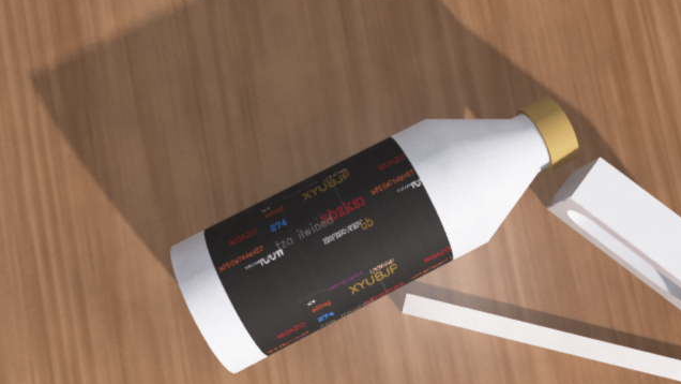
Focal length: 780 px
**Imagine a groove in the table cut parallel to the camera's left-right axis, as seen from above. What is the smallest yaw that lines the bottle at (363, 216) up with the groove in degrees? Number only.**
27

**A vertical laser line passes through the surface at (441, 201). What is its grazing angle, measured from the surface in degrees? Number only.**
77

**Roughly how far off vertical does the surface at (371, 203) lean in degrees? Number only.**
79

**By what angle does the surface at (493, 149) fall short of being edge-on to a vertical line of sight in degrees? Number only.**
63

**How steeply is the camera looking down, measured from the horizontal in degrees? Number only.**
83

